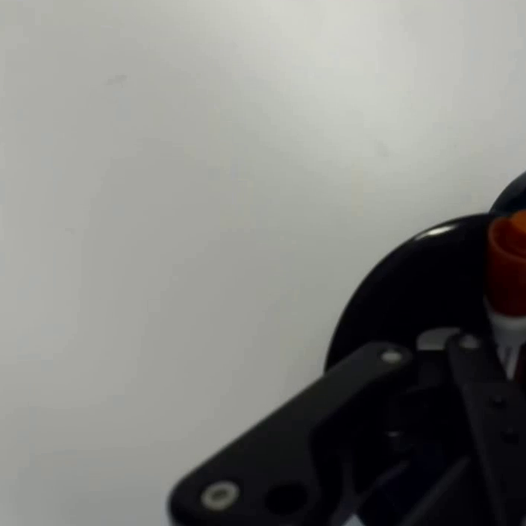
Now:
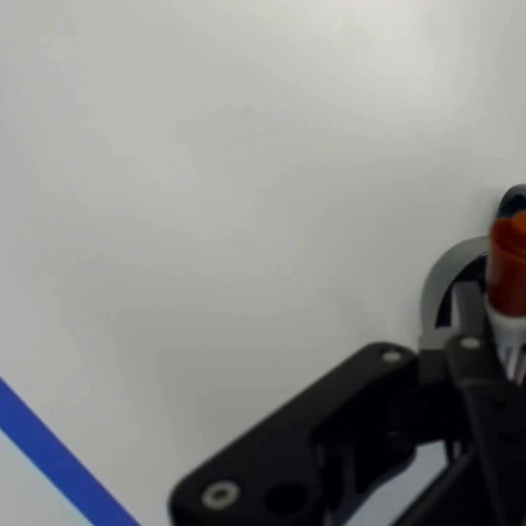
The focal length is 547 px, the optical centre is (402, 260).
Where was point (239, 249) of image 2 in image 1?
[63, 285]
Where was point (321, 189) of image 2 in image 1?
[220, 208]
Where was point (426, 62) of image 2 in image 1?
[405, 51]
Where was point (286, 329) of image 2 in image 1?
[120, 432]
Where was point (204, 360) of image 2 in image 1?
out of view
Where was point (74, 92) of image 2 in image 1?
out of view
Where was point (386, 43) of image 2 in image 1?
[351, 16]
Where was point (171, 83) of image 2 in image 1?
[9, 14]
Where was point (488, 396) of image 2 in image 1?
on the gripper
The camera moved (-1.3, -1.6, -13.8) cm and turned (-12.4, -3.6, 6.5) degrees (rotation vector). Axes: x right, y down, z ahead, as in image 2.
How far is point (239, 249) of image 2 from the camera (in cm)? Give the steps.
Match in image 1: (63, 285)
Lens distortion: small
With the camera's turn undone = (63, 285) rotated by (12.4, 3.6, -6.5) degrees = (105, 203)
Parallax in x = 105 - 239 = -134 px
Pixels from centre = 105 - 402 = -297 px
Depth = (focal length * move right - pixels from centre * move ahead) / parallax = (547 * (-1.3) - (-297) * (-13.8)) / (-134) = (-711.1 - 4098.6) / (-134) = -4809.7 / (-134) = 35.9 cm
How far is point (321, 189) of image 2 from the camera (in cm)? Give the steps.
Match in image 1: (220, 208)
Lens distortion: small
With the camera's turn undone = (220, 208) rotated by (12.4, 3.6, -6.5) degrees = (239, 107)
Parallax in x = 239 - 321 = -82 px
Pixels from centre = 239 - 402 = -163 px
Depth = (focal length * move right - pixels from centre * move ahead) / parallax = (547 * (-1.3) - (-163) * (-13.8)) / (-82) = (-711.1 - 2249.4) / (-82) = -2960.5 / (-82) = 36.1 cm
